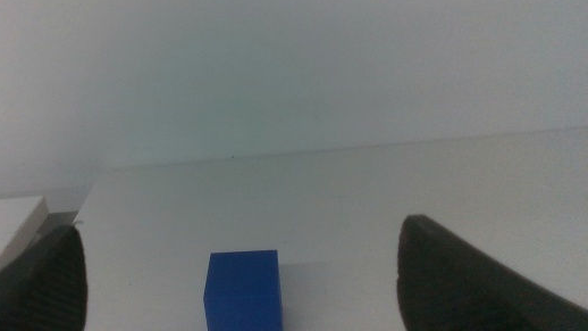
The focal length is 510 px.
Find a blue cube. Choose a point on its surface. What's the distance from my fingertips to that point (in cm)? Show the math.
Where the fingertips would meet: at (241, 260), depth: about 11.9 cm
Blue cube: at (243, 307), depth: about 33.9 cm
Forward = object depth - fingertip depth = 33.9 - 11.9 = 22.0 cm
Right of the fingertips: about 0.9 cm
Down from the fingertips: about 8.8 cm
Total distance = sqrt(forward^2 + right^2 + down^2) = sqrt(22.0^2 + 0.9^2 + 8.8^2) = 23.7 cm
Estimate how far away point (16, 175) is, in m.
0.670
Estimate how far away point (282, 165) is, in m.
0.620
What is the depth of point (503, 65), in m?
0.596
